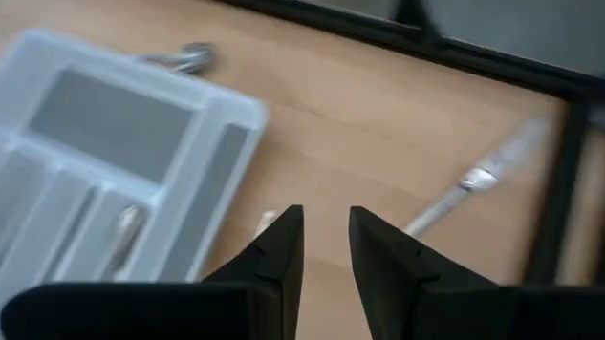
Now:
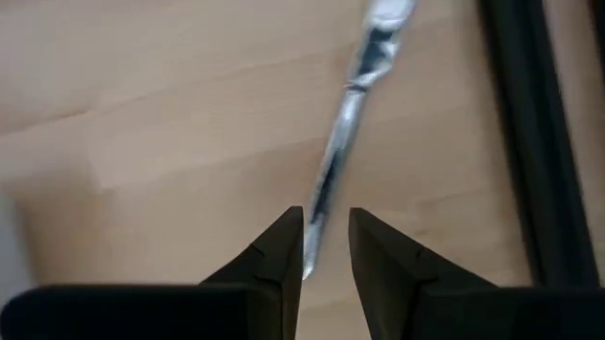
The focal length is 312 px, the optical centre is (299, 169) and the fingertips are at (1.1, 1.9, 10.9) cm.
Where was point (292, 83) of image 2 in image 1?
[431, 165]
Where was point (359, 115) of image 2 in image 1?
[457, 203]
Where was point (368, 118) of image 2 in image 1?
[461, 208]
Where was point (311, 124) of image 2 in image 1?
[428, 192]
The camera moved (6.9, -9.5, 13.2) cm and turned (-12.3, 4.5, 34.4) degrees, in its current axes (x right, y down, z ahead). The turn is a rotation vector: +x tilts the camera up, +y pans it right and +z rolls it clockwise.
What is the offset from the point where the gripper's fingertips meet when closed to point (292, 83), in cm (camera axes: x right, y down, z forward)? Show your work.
In image 1: (431, 165)
Lens distortion: small
Without the rotation = (431, 165) rotated by (12.3, -4.5, -34.4) degrees = (365, 32)
Disparity in x = 365 − 292 = 73 px
Pixels from centre = 365 − 299 = 66 px
Depth = (focal length × move right − pixels from centre × move ahead) / disparity = (312 × 6.9 − 66 × 13.2) / 73 = (2152.8 − 871.2) / 73 = 1281.6 / 73 = 17.6 cm
Right of the camera = (x − centre x) × depth / focal length = (292 − 299) × 17.6 / 312 = -0.4 cm
Down from the camera = (y − centre y) × depth / focal length = (83 − 169) × 17.6 / 312 = -4.9 cm
From the fingertips = (right, down, depth) − fingertips = (-0.4, -4.9, 17.6) − (1.1, 1.9, 10.9) = (-1.5, -6.8, 6.7) cm
If I closed now, would that point be between the fingertips? no
